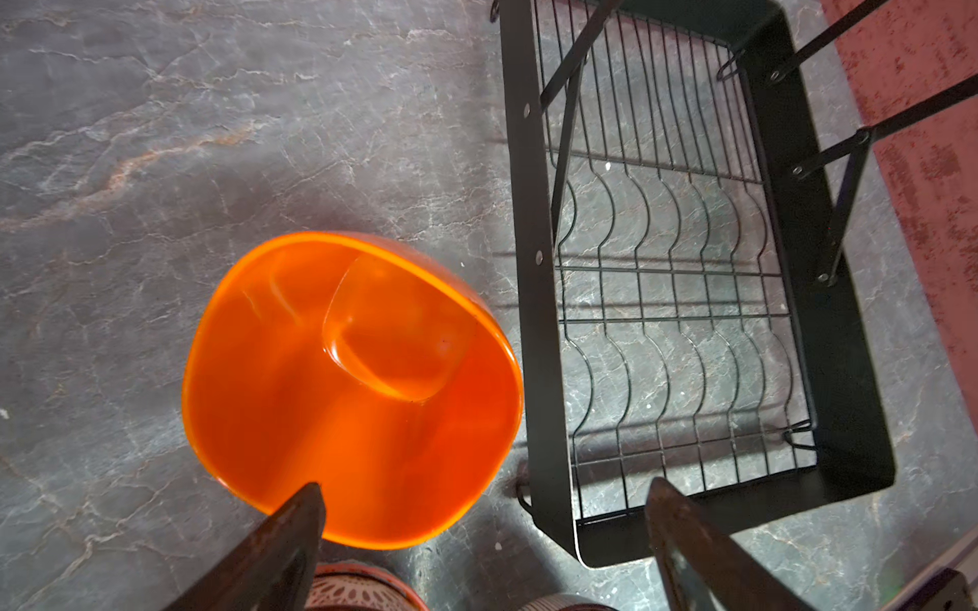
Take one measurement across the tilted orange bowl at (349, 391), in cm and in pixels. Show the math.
Actual span ≈ 11.8 cm
Edges: (199, 323), (509, 452)
Span in pixels = √((509 − 199)² + (452 − 323)²) = 336 px
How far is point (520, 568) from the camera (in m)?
0.23
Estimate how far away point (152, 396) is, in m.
0.19
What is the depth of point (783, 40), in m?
0.33
